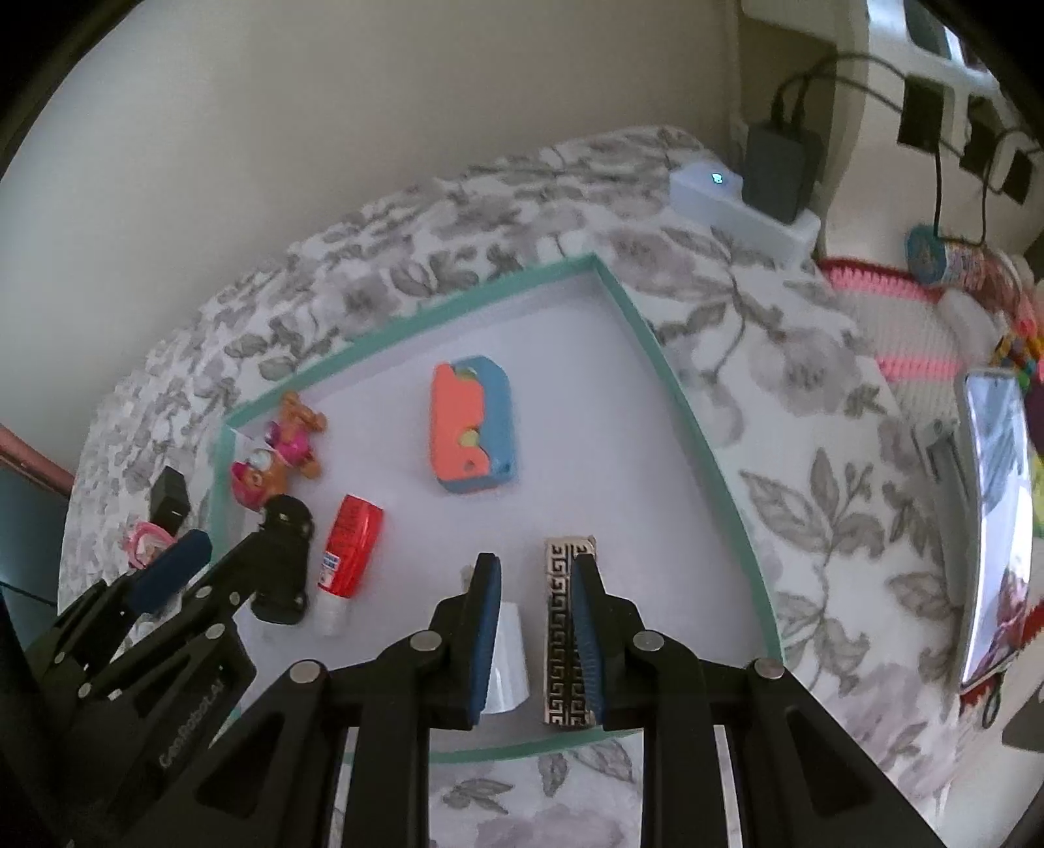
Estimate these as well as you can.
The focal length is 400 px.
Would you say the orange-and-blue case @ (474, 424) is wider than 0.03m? yes
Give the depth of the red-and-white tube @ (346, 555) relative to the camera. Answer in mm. 180
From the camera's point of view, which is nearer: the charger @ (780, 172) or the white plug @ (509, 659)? white plug
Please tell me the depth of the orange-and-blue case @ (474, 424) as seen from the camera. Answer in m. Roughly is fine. 0.19
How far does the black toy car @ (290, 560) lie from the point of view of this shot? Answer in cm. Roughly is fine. 19
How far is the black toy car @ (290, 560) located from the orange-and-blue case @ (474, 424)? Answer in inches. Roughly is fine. 5
